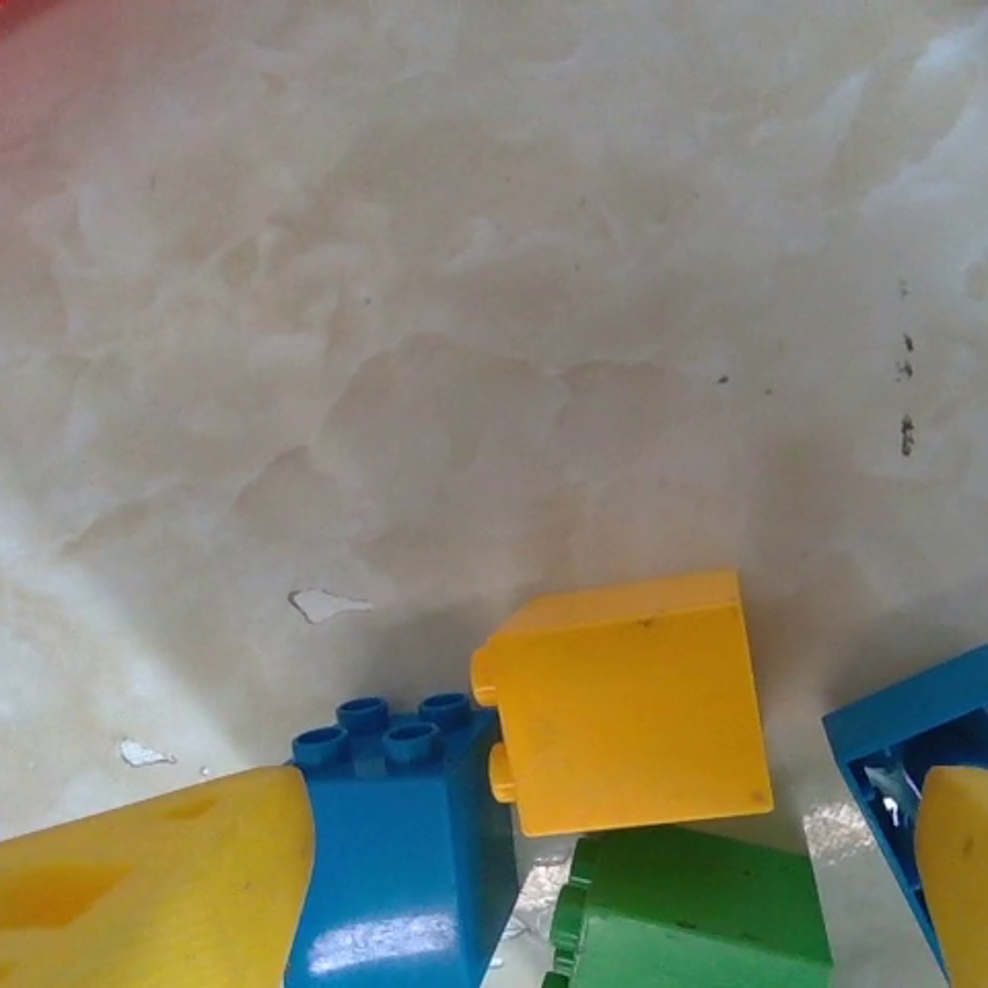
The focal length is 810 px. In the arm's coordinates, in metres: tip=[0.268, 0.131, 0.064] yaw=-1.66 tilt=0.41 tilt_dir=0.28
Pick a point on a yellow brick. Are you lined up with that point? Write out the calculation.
Yellow brick: at (622, 694)
Spot straight below the gripper: (643, 730)
Gap right in the image ≈ -0.003 m
Gap up in the image ≈ 0.006 m
Image right, in the arm's axes = (cos(yaw), sin(yaw)) = (cos(-1.66), sin(-1.66)) = (-0.089, -0.996)
Image up, in the arm's axes = (-sin(yaw), cos(yaw)) = (0.996, -0.089)
Move = gap right × image right + gap up × image up = -0.003 × (-0.089, -0.996) + 0.006 × (0.996, -0.089) = (0.006, 0.002) m
New position = tip + move = (0.268, 0.131) + (0.006, 0.002) = (0.274, 0.133) m
Length of the move = √(0.006² + 0.002²) = 0.006 m
Lined up (within 0.02 m)? 0.006 < 0.02, so yes
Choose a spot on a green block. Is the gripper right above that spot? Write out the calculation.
Green block: at (663, 906)
Spot straight below the gripper: (643, 730)
Gap right in the image ≈ 0.003 m
Gap up in the image ≈ -0.031 m
Image right, in the arm's axes = (cos(yaw), sin(yaw)) = (cos(-1.66), sin(-1.66)) = (-0.089, -0.996)
Image up, in the arm's axes = (-sin(yaw), cos(yaw)) = (0.996, -0.089)
Move = gap right × image right + gap up × image up = 0.003 × (-0.089, -0.996) + (-0.031) × (0.996, -0.089) = (-0.031, 0.000) m
New position = tip + move = (0.268, 0.131) + (-0.031, 0.000) = (0.237, 0.131) m
Length of the move = √((-0.031)² + 0.000²) = 0.031 m
Lined up (within 0.02 m)? 0.031 ≥ 0.02, so no
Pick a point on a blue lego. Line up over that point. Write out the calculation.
Blue lego: at (412, 886)
Spot straight below the gripper: (643, 730)
Gap right in the image ≈ -0.037 m
Gap up in the image ≈ -0.028 m
Image right, in the arm's axes = (cos(yaw), sin(yaw)) = (cos(-1.66), sin(-1.66)) = (-0.089, -0.996)
Image up, in the arm's axes = (-sin(yaw), cos(yaw)) = (0.996, -0.089)
Move = gap right × image right + gap up × image up = -0.037 × (-0.089, -0.996) + (-0.028) × (0.996, -0.089) = (-0.025, 0.039) m
New position = tip + move = (0.268, 0.131) + (-0.025, 0.039) = (0.243, 0.170) m
Length of the move = √((-0.025)² + 0.039²) = 0.046 m
Lined up before the move (within 0.02 m)? 0.046 ≥ 0.02, so no
